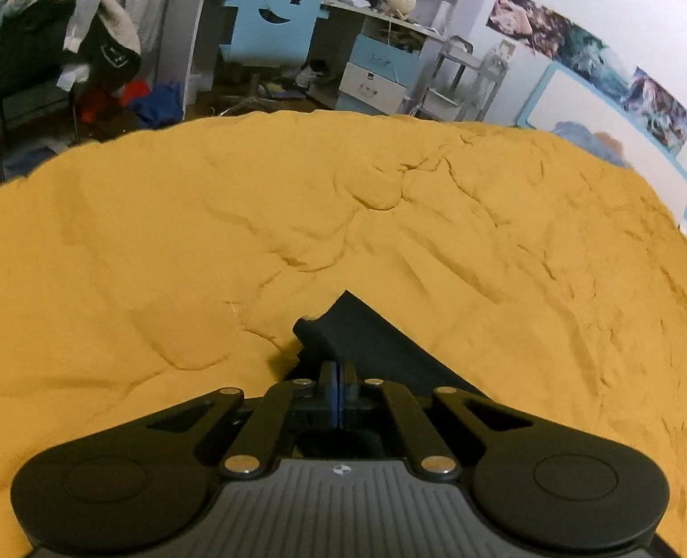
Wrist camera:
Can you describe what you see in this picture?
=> A black gripper is over a rumpled mustard-yellow cover with a piece of black material near its tips, and behind it are a blue chair, a desk with drawers, clothes and pictures on the wall.
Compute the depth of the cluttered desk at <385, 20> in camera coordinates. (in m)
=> About 1.36 m
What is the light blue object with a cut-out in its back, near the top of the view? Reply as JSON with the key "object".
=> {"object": "chair"}
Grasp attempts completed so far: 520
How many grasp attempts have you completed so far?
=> 520 grasp attempts
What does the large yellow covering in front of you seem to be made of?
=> It seems to be made of fabric.
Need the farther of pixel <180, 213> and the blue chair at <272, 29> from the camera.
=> The blue chair at <272, 29>
